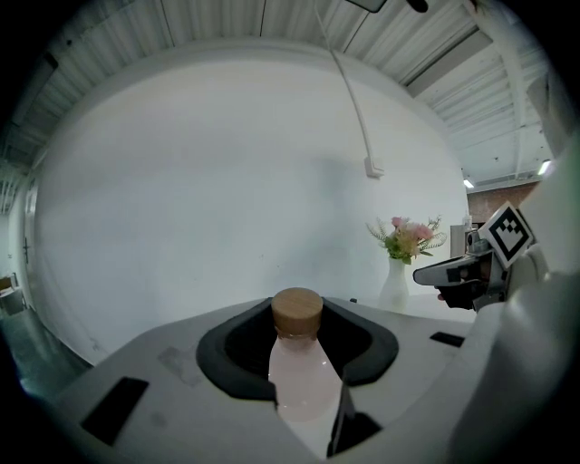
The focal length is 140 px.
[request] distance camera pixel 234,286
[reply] 424 mm
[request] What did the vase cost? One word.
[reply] Unknown
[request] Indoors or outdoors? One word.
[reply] Indoors
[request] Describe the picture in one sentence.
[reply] A gripper holds a pale bottle with a wooden cap in front of a white wall, with a vase of flowers and another robotic gripper to the right.
